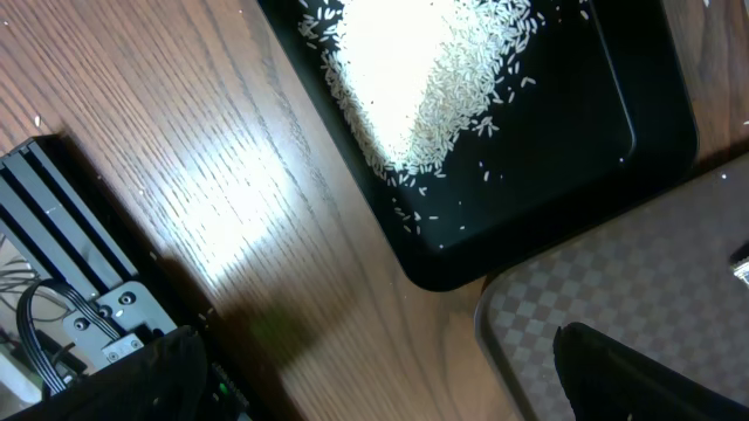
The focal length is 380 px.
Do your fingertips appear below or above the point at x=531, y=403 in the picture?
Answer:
above
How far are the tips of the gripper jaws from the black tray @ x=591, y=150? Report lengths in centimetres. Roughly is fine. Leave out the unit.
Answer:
23
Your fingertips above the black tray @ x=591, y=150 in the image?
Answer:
no
